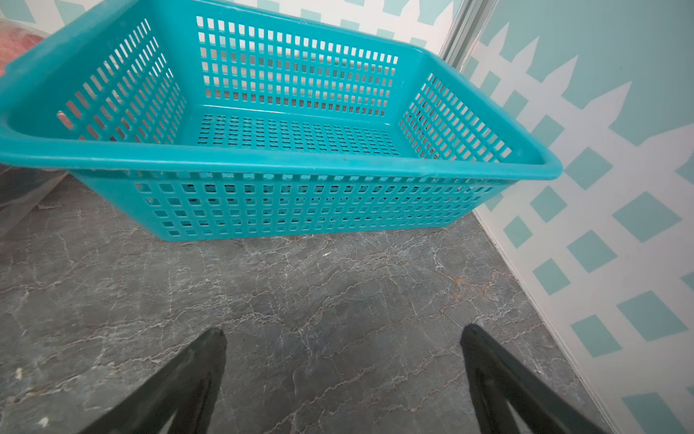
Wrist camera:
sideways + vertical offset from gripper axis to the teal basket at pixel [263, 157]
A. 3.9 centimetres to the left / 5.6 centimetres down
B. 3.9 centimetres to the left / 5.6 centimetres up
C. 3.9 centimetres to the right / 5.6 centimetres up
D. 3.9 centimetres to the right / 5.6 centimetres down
B

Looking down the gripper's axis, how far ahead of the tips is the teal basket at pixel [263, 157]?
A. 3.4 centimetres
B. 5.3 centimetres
B

